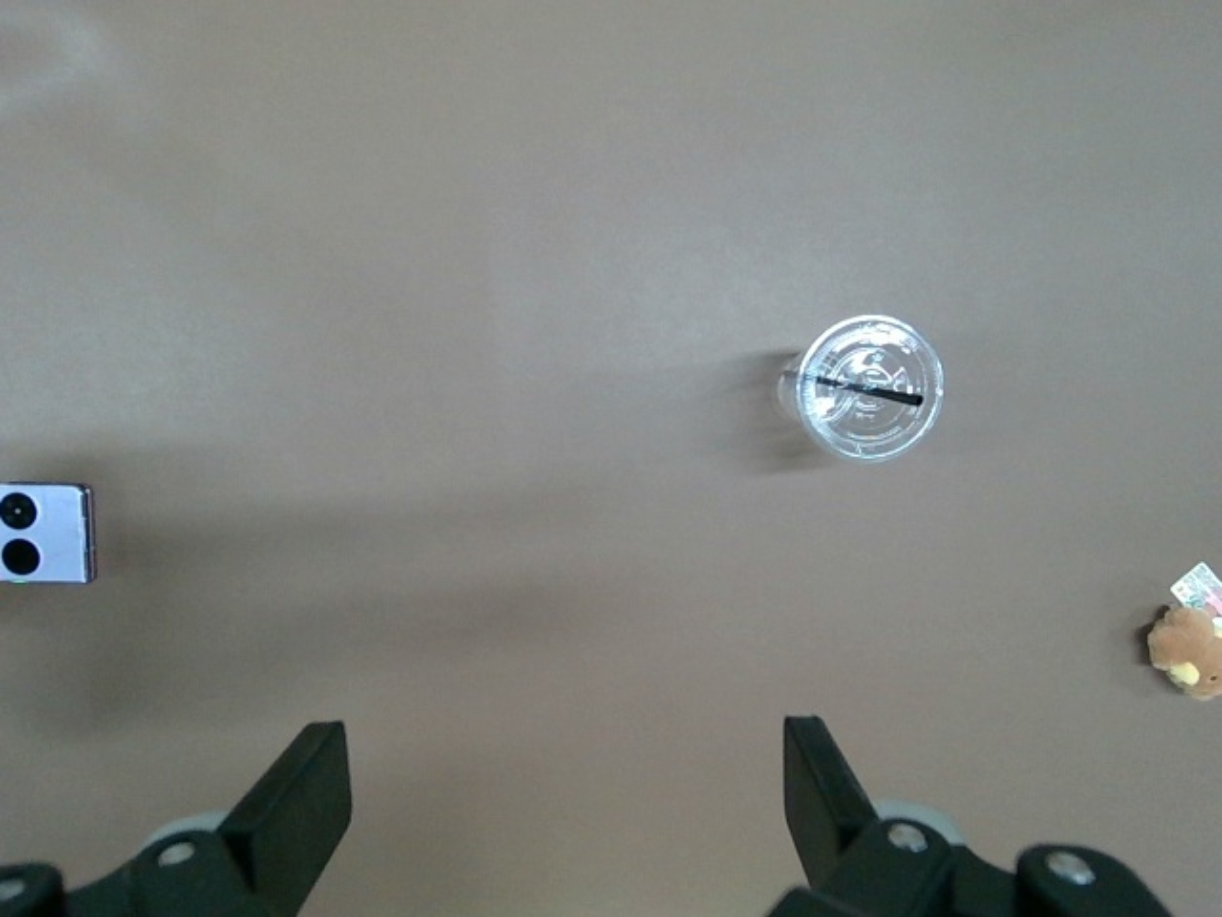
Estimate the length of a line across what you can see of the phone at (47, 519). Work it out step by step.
Actual size: about 8.3 cm
Opposite edges: (47, 484), (47, 581)
Size in pixels = 581 - 484 = 97 px
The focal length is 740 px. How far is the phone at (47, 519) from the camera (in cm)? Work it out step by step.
Distance from the camera = focal length * actual size / size in pixels = 740 * 8.3 / 97 = 63.3 cm
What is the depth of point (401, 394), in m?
0.629
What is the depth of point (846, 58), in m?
0.601
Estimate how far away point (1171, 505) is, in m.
0.639
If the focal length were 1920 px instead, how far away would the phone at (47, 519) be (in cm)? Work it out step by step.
Distance from the camera = focal length * actual size / size in pixels = 1920 * 8.3 / 97 = 164.3 cm
